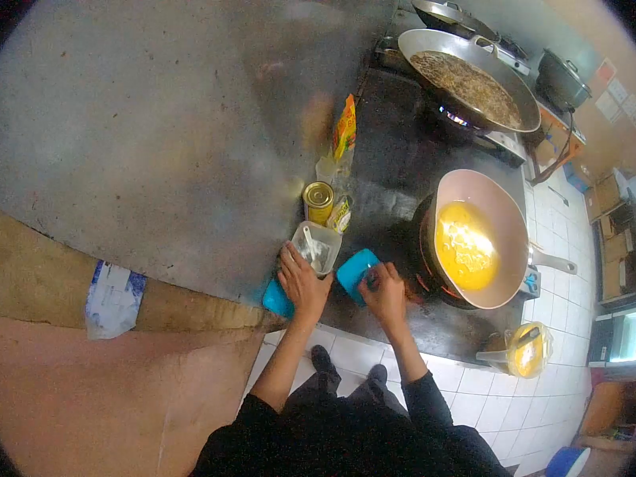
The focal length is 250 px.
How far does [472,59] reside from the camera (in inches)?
26.78

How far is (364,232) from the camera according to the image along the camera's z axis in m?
0.673

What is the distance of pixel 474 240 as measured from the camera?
511mm

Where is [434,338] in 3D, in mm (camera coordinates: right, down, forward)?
(316, 270, 569)

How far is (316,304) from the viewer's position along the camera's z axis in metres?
0.478

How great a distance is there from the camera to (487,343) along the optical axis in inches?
21.68

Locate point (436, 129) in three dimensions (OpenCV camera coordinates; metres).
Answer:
(0.419, -0.390, 0.733)

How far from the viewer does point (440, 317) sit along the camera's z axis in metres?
0.590

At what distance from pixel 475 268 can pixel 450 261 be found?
7.0 centimetres

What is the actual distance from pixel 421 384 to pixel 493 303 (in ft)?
0.798

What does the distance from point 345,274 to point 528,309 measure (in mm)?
1819

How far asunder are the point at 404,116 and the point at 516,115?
17.41 inches

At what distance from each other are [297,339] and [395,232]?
1.356ft

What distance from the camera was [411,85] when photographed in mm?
724

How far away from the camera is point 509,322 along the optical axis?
1.855ft

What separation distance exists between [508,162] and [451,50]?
0.534m

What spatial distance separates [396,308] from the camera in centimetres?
42.3

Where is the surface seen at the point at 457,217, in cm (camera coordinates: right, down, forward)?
(34.4, -5.5, 53.5)
